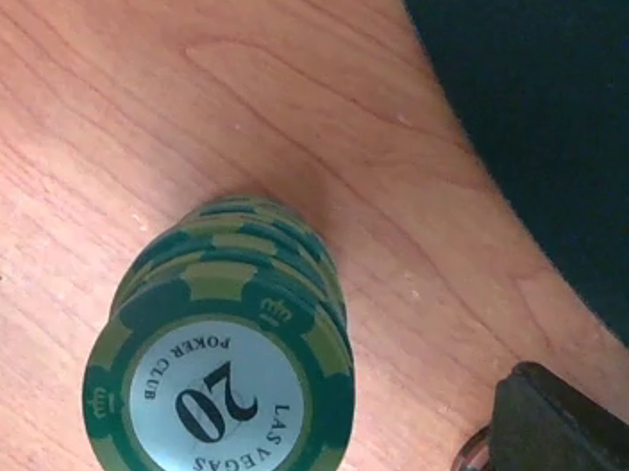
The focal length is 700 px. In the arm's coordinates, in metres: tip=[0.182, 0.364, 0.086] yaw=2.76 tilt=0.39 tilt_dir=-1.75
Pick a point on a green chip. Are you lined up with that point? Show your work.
Green chip: pixel (218, 396)
Going straight down, the gripper lands at: (247, 379)
Error right in the picture ≈ -0.004 m
Error up in the picture ≈ -0.003 m
Picture right, in the arm's axes = (cos(yaw), sin(yaw)) = (cos(2.76), sin(2.76)) = (-0.928, 0.372)
Picture up, in the arm's axes = (-sin(yaw), cos(yaw)) = (-0.372, -0.928)
Move = error right × picture right + error up × picture up = -0.004 × (-0.928, 0.372) + (-0.003) × (-0.372, -0.928) = (0.005, 0.001) m
Goal = tip + move = (0.182, 0.364) + (0.005, 0.001) = (0.187, 0.365) m
Length of the move = √(0.005² + 0.001²) = 0.005 m
Lined up (within 0.02 m)? 0.005 < 0.02, so yes
